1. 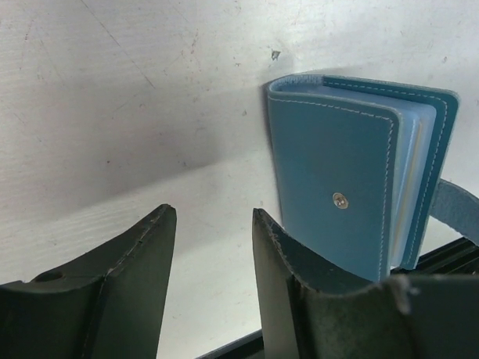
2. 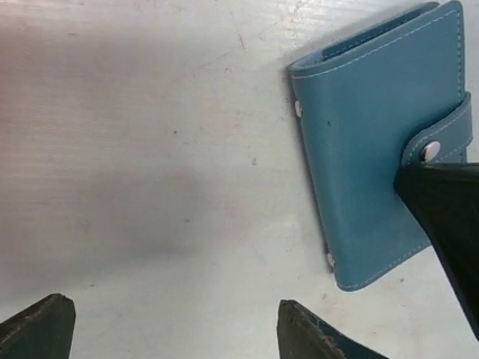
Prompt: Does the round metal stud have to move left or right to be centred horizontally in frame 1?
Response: left

